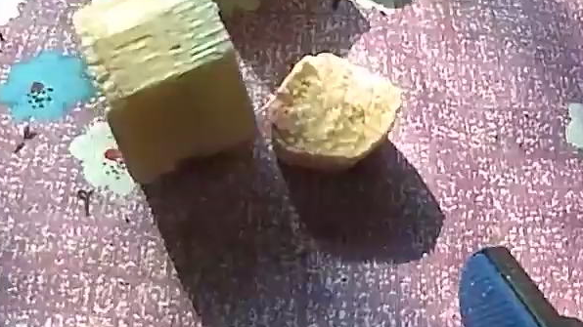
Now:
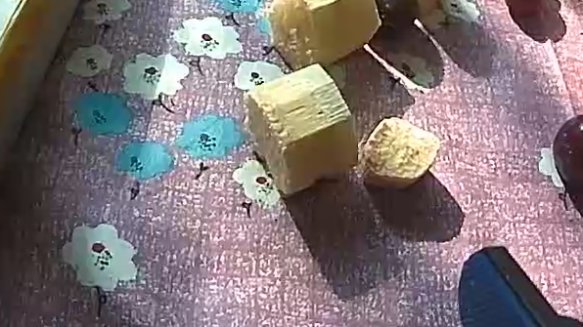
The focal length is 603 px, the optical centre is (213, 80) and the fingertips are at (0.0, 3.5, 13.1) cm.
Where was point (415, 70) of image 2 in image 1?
out of view
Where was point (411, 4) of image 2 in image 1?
out of view
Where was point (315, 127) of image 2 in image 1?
[164, 72]
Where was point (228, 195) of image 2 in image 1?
[59, 179]
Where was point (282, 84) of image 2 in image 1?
[126, 2]
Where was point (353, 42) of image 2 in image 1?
out of view
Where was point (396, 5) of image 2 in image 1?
out of view
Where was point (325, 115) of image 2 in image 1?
[183, 51]
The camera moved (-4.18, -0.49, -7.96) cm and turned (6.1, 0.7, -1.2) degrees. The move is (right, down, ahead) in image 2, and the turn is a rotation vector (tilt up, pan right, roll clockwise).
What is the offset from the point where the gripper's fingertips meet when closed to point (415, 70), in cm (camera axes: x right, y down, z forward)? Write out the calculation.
In image 1: out of view, so can't triangulate
Depth ≈ 24.0 cm
Right of the camera ≈ 8.4 cm
Down from the camera ≈ -0.4 cm
Offset = (right, down, depth) − fingertips = (8.4, -0.4, 24.0) − (0.0, 3.5, 13.1) = (8.4, -3.9, 10.9) cm
Between the fingers? no
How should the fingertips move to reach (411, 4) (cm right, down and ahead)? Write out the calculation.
In image 1: out of view, so can't triangulate
Depth ≈ 24.0 cm
Right of the camera ≈ 8.2 cm
Down from the camera ≈ -3.2 cm
Offset = (right, down, depth) − fingertips = (8.2, -3.2, 24.0) − (0.0, 3.5, 13.1) = (8.2, -6.7, 10.9) cm
Between the fingers? no
